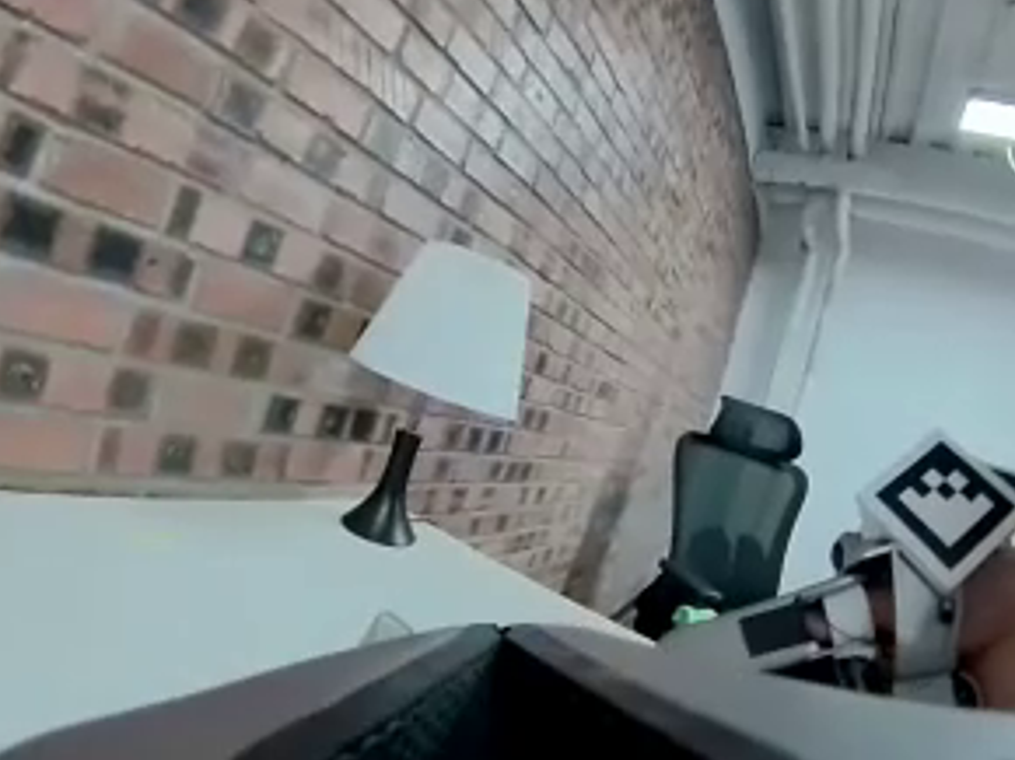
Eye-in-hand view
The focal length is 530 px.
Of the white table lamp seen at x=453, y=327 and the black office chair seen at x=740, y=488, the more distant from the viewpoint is the black office chair.
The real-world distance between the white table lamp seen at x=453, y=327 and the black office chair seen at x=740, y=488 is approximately 134 cm.
